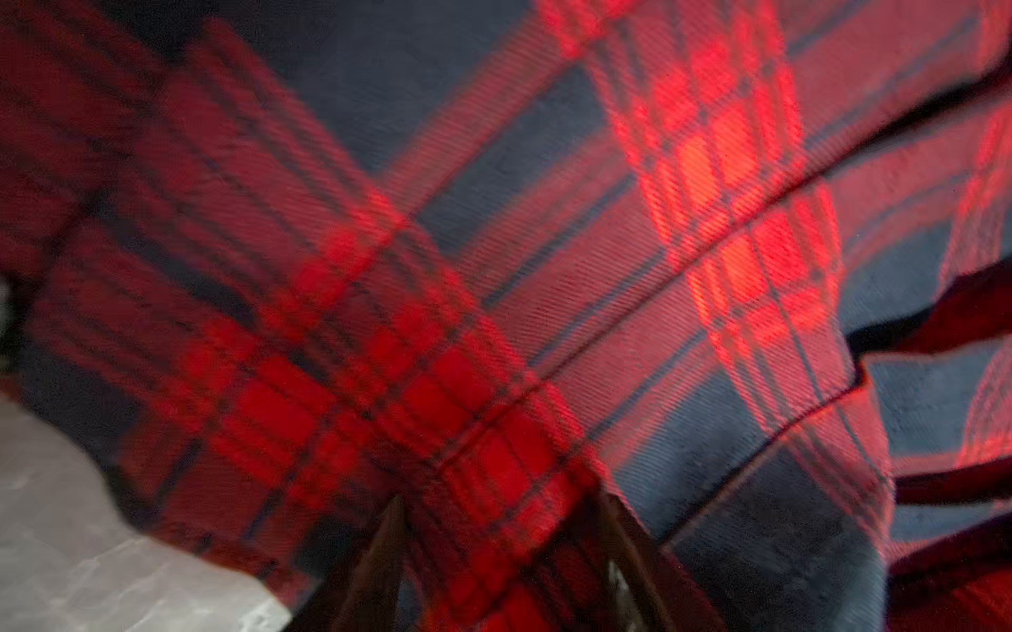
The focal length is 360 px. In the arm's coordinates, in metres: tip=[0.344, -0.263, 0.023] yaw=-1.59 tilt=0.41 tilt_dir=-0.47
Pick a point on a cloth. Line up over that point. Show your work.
Cloth: pixel (490, 259)
Where the gripper would land: (497, 512)
Gap right in the picture ≈ -0.003 m
Gap up in the picture ≈ 0.063 m
Picture right, in the arm's axes = (cos(yaw), sin(yaw)) = (cos(-1.59), sin(-1.59)) = (-0.019, -1.000)
Picture up, in the arm's axes = (-sin(yaw), cos(yaw)) = (1.000, -0.019)
Move = gap right * picture right + gap up * picture up = -0.003 * (-0.019, -1.000) + 0.063 * (1.000, -0.019) = (0.063, 0.002) m
New position = tip + move = (0.344, -0.263) + (0.063, 0.002) = (0.407, -0.261) m
Distance to move = sqrt(0.063^2 + 0.002^2) = 0.063 m
Lined up before the move (within 0.02 m)? 0.063 >= 0.02, so no
